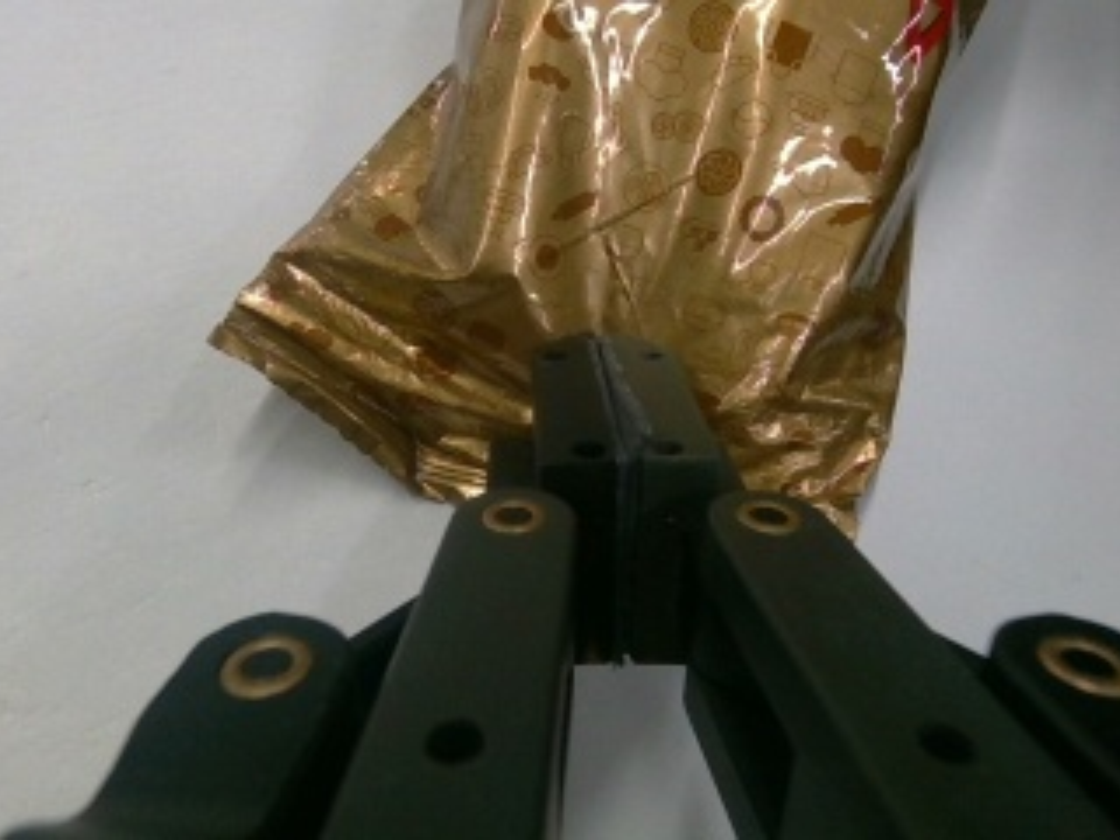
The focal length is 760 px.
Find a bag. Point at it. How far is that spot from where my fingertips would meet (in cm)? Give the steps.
Where the fingertips would meet: pixel (614, 434), depth ≈ 11.2 cm
Bag: pixel (645, 194), depth ≈ 9.7 cm
Forward = object depth − fingertip depth = 9.7 − 11.2 = -1.5 cm
Right of the fingertips ≈ 0.3 cm
Down from the fingertips ≈ -3.1 cm
Total distance = √(forward² + right² + down²) = √((-1.5)² + 0.3² + (-3.1)²) = 3.5 cm
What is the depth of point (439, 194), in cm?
10.0
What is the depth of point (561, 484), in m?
0.074
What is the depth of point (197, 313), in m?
0.122
